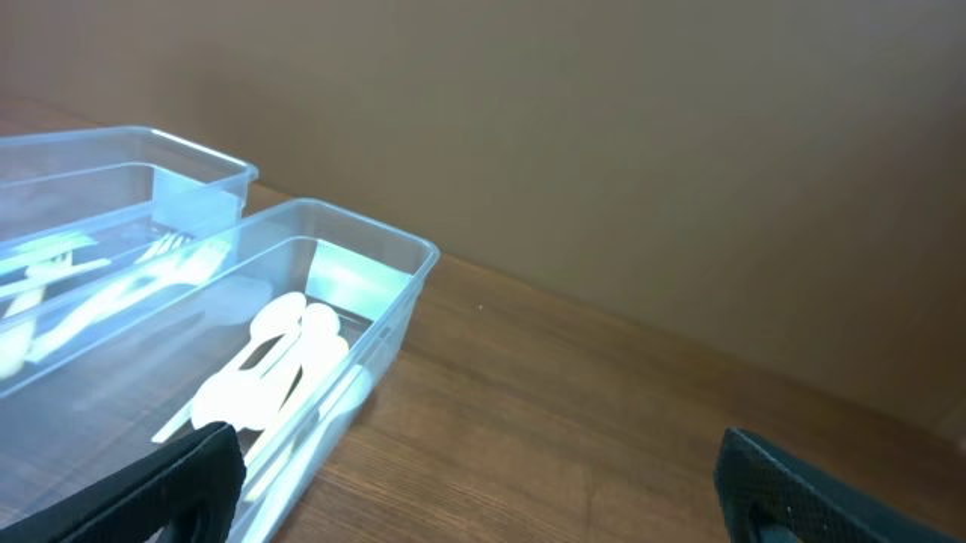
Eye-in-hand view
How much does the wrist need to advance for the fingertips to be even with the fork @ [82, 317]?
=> 22.0 cm
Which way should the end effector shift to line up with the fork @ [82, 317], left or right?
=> Left
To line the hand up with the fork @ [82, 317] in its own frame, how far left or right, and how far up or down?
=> Left by 27.8 cm; down by 10.0 cm
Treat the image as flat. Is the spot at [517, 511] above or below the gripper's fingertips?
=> Below
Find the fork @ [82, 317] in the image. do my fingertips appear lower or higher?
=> Lower
